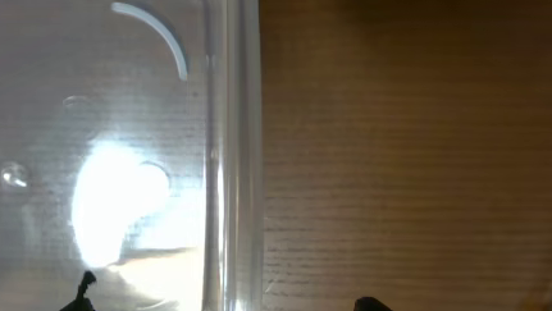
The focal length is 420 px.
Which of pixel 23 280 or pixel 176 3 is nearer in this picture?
pixel 176 3

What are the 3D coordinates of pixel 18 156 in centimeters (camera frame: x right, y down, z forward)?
(-11.3, 0.0, 17.0)

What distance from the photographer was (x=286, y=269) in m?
0.201

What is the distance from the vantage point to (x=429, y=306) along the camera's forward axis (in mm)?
216

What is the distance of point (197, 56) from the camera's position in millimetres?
167

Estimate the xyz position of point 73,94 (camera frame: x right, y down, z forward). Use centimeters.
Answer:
(-8.4, -2.6, 16.5)

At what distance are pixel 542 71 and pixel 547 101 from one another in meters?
0.013

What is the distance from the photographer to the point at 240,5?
16.3 centimetres

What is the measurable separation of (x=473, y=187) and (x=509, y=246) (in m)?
0.038

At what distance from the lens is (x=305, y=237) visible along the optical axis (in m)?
0.197

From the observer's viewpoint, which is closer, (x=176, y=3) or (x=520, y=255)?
(x=176, y=3)

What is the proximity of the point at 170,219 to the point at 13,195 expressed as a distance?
73 millimetres

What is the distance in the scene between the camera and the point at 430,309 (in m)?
0.216

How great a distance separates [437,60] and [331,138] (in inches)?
2.03

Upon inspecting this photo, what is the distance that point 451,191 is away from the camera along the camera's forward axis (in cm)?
19.7

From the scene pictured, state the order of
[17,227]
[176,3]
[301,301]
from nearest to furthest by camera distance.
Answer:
[176,3] < [17,227] < [301,301]

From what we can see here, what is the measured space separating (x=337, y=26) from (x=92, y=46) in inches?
3.82

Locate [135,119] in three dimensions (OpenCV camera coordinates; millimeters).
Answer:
(-60, -15, 171)

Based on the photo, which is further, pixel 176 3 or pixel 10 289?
pixel 10 289

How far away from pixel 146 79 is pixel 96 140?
0.114 ft

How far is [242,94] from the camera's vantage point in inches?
6.81

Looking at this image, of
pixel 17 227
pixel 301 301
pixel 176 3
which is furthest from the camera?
pixel 301 301

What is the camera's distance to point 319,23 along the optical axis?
6.63 inches
